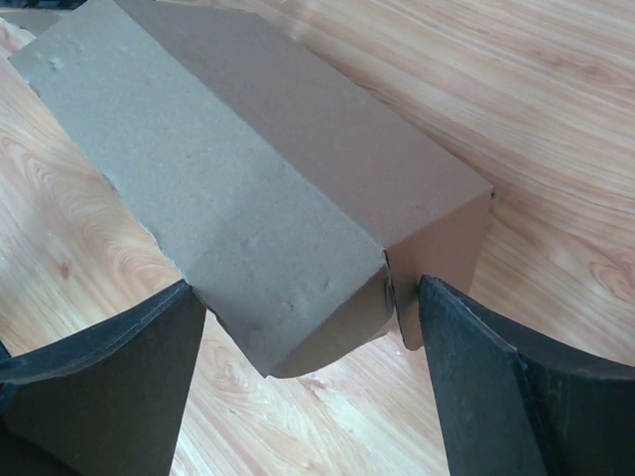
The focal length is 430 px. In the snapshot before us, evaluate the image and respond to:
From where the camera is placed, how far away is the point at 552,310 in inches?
8.76

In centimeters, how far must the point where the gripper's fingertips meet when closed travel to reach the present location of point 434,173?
7.8

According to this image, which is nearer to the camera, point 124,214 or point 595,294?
point 595,294

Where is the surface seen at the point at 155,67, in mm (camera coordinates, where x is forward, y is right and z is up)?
(161, -62, 65)

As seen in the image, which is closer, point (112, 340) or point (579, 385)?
point (579, 385)

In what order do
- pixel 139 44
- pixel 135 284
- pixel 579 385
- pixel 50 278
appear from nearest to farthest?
pixel 579 385 → pixel 139 44 → pixel 135 284 → pixel 50 278

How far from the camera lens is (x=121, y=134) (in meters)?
0.15

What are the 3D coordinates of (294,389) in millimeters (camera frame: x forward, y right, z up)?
(283, -16, -101)

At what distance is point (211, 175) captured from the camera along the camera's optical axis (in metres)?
0.14

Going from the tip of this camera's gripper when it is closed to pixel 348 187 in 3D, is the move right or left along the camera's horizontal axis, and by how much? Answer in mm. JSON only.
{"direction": "right", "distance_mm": 19}

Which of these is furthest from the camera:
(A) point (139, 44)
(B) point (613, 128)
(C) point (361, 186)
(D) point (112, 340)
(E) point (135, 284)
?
(E) point (135, 284)

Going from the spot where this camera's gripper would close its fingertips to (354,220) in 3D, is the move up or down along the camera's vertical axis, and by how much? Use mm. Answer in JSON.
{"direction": "up", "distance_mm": 22}

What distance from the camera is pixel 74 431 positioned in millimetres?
69

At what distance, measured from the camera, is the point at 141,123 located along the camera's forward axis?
0.508ft

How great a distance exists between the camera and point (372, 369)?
10.29 inches

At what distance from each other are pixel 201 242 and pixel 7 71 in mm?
457

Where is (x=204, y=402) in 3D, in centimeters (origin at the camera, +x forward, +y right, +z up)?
(31.3, -8.3, -12.1)

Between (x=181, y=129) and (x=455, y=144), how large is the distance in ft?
0.53

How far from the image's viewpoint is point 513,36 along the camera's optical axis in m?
0.23

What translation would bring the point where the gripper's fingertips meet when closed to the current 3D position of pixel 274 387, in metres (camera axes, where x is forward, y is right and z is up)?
(0.140, -0.021, -0.084)

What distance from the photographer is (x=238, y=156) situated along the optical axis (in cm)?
14.3

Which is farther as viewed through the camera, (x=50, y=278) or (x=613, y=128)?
(x=50, y=278)

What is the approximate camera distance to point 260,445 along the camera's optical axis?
0.958 feet

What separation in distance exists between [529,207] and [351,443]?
0.574 ft

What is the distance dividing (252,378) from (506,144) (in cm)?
22.1

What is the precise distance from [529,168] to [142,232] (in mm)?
286

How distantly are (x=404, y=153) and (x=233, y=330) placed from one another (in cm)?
10.4
